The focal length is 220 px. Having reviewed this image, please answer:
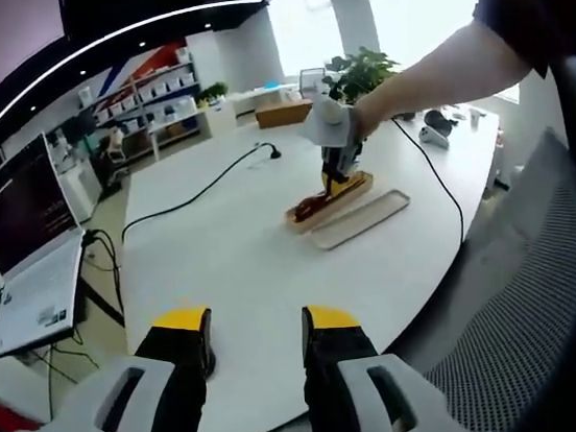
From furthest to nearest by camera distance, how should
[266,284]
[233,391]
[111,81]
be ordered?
[111,81], [266,284], [233,391]

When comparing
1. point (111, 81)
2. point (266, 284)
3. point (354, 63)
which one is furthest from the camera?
point (111, 81)

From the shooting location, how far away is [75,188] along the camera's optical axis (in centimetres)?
209.4

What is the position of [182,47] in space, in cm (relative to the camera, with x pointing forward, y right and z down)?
(364.8, -238.8, -399.9)

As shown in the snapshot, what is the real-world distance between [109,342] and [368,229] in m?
1.700

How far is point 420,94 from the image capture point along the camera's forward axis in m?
0.241

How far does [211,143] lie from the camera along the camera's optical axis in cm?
103.2

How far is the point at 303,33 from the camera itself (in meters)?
2.852

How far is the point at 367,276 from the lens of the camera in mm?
316

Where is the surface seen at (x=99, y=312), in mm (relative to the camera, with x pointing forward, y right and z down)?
(1152, -1461, 805)

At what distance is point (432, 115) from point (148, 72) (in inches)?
220.62

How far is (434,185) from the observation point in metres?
0.463

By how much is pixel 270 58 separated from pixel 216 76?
1.512 metres

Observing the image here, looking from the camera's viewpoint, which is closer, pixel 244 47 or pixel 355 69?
pixel 355 69

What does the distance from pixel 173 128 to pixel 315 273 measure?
495.6cm

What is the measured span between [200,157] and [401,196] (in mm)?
800

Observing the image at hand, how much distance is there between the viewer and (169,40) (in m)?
3.398

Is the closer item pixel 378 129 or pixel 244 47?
pixel 378 129

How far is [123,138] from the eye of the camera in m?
3.747

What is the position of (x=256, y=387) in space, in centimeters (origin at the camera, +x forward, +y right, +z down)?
(20.6, -3.1, 20.8)

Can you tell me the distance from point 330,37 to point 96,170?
15.759 ft

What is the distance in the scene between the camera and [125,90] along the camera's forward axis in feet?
11.467

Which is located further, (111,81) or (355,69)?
(111,81)
